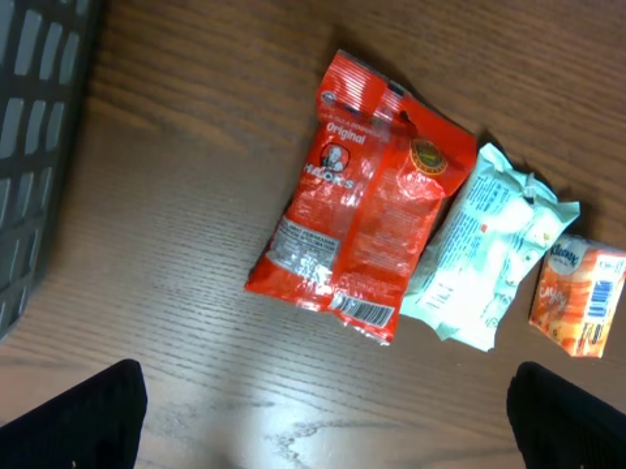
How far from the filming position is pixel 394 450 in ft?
1.127

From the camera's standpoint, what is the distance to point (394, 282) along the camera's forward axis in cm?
27.7

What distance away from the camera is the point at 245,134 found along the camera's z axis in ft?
0.928

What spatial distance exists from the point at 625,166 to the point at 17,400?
0.479 meters

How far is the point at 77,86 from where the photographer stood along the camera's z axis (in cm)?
25.2

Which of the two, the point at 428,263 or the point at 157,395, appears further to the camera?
the point at 157,395

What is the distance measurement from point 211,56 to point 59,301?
199 millimetres

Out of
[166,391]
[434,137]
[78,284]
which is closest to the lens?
[434,137]

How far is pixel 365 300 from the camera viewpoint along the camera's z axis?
278mm

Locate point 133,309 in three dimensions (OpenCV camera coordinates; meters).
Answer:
(-0.128, 0.054, 0.305)

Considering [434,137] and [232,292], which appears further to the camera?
[232,292]

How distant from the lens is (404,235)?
0.886ft

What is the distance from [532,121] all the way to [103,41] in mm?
288

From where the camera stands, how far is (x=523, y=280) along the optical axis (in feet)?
1.041

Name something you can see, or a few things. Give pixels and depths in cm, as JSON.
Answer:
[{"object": "red snack packet", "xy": [359, 196], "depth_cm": 26.3}, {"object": "small orange box", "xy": [579, 300], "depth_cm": 27.1}, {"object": "pale teal packet", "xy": [487, 254], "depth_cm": 28.2}]

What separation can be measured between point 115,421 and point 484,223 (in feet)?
0.825

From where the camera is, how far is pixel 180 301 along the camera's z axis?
305 mm

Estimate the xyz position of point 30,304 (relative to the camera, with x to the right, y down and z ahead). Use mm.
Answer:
(-198, 49, 300)
